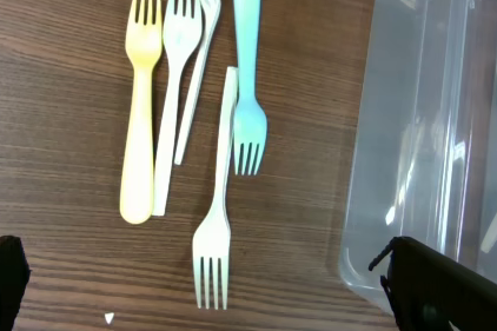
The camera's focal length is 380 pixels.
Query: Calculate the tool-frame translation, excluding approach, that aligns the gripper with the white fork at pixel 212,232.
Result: Right 0.1 inches, then down 4.5 inches
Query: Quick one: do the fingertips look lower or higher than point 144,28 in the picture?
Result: Lower
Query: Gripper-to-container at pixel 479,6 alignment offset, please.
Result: Right 10.1 inches, then up 0.4 inches
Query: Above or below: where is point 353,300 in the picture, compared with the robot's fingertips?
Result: Below
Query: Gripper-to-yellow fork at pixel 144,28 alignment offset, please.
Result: Left 1.8 inches, then up 0.4 inches
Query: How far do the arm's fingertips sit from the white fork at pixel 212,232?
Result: Approx. 6.8 inches
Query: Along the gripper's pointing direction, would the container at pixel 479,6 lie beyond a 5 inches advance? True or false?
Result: True
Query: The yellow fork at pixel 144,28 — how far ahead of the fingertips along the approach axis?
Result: Approx. 7.8 inches
